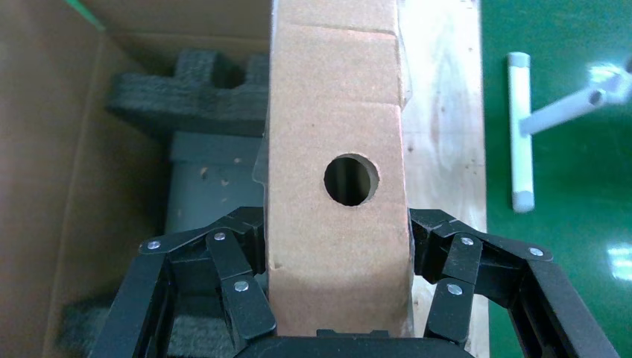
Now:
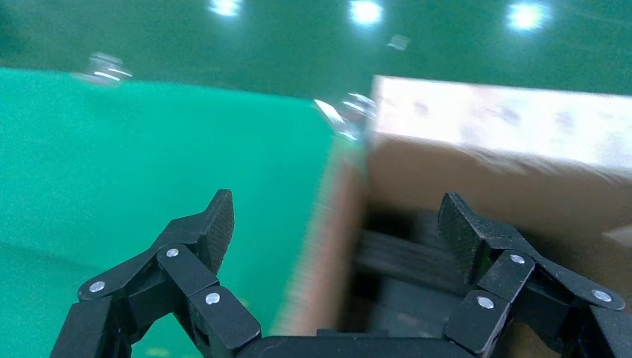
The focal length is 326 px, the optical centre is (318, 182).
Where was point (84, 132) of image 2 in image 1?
out of view
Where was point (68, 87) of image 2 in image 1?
out of view
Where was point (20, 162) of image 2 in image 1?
out of view
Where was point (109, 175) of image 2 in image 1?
out of view
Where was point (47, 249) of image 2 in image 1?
out of view
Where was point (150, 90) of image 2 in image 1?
out of view
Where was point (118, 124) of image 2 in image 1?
out of view
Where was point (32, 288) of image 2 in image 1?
out of view
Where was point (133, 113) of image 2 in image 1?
out of view
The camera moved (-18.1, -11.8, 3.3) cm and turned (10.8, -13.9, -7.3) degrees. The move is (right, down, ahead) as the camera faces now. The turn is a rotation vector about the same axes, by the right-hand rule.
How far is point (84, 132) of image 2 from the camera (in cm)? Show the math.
In image 1: out of view, so can't triangulate
Depth ≈ 63.4 cm
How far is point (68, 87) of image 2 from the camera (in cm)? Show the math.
In image 1: out of view, so can't triangulate
Depth ≈ 67.4 cm
